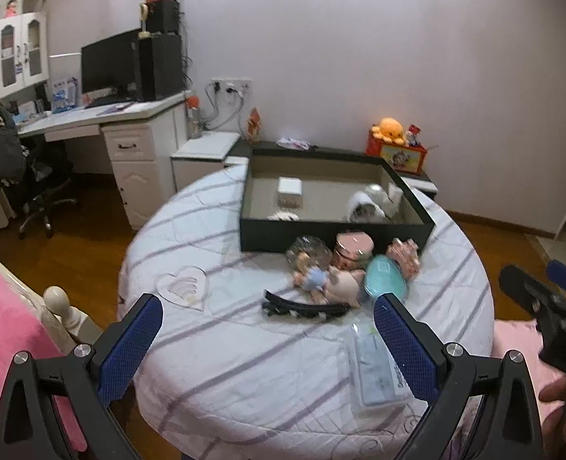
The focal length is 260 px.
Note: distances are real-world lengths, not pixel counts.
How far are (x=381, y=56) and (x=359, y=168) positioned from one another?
3.723 ft

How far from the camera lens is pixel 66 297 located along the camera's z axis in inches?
16.26

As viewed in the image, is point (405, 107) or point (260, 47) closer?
point (260, 47)

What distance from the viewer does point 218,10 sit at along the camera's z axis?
101.6 centimetres

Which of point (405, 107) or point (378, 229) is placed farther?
point (405, 107)

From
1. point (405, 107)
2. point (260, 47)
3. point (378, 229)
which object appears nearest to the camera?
point (378, 229)

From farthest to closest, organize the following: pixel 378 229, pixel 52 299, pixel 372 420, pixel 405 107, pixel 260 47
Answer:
1. pixel 405 107
2. pixel 260 47
3. pixel 52 299
4. pixel 378 229
5. pixel 372 420

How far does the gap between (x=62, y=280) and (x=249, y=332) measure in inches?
55.03

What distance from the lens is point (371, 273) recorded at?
0.938 feet

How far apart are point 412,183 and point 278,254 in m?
1.185

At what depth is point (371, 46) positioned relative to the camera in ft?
3.630

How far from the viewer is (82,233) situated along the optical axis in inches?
50.93

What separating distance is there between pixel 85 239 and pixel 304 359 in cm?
161.8

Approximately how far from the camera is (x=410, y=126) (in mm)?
1372

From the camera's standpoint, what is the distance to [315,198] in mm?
453

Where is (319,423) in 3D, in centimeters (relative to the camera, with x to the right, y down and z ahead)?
(3.5, 16.8, 17.4)

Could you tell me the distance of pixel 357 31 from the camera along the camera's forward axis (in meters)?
1.060

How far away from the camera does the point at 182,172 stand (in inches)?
50.67

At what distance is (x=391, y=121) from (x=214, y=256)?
1.294 m

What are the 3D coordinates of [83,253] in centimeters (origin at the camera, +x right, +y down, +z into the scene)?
(-116.7, 15.1, 116.4)

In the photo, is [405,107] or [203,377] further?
[405,107]

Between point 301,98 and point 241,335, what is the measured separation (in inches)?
55.93

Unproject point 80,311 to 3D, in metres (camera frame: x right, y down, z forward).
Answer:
(-0.501, 0.212, 0.467)
